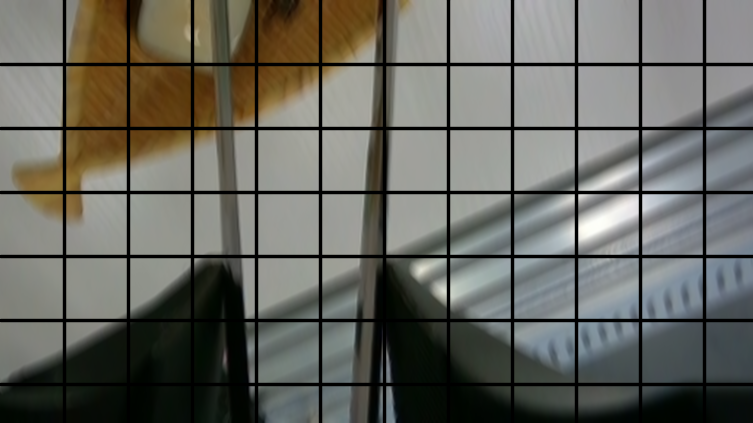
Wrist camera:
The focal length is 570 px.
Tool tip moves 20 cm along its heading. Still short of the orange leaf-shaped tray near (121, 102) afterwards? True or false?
False.

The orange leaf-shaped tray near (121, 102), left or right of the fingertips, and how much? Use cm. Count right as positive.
-7.6

